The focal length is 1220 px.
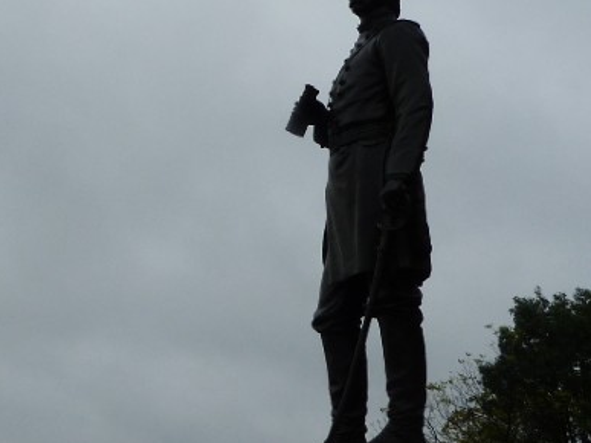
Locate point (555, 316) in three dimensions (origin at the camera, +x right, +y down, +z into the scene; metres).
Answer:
(7.20, 2.64, 35.14)

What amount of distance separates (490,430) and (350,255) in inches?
1149

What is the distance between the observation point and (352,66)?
786 cm

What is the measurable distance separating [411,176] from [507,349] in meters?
28.7

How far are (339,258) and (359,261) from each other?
233mm

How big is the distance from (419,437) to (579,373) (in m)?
29.6

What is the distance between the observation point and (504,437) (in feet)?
115

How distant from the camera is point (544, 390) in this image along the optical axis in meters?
35.3

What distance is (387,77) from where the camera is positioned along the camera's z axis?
764cm

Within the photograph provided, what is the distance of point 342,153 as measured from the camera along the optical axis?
25.6 feet

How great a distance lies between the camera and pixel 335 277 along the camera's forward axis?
7639 millimetres

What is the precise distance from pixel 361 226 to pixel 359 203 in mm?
147

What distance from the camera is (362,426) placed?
296 inches

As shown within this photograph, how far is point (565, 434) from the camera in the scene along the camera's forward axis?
35.9 m

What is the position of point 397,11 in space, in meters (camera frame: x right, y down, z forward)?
(0.67, -1.39, 8.11)

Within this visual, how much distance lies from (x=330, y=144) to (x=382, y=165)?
52cm

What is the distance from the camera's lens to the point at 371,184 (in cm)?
753

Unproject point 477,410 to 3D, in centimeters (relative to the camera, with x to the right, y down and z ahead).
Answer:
(528, 552, 3684)
